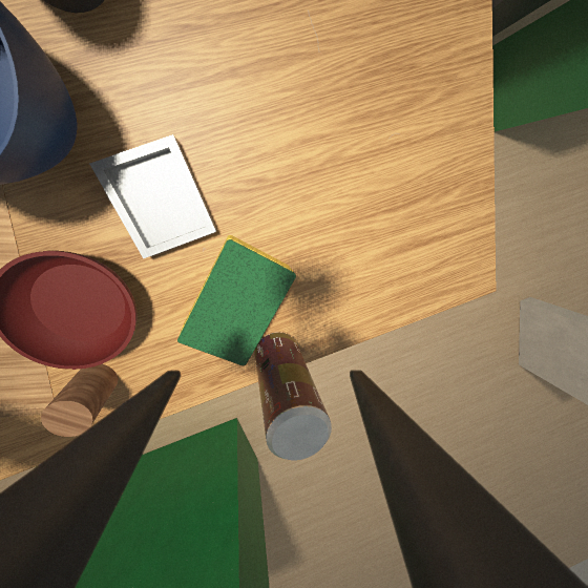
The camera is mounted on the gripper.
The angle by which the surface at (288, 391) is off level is 90 degrees.
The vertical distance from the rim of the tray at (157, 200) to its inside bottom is 10 millimeters.
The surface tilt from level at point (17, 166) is 87 degrees.
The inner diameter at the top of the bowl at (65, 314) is 106 millimeters.
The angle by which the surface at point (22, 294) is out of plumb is 44 degrees.
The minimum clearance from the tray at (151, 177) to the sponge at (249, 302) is 12 millimeters.
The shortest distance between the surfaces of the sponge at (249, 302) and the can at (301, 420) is 10 millimeters.
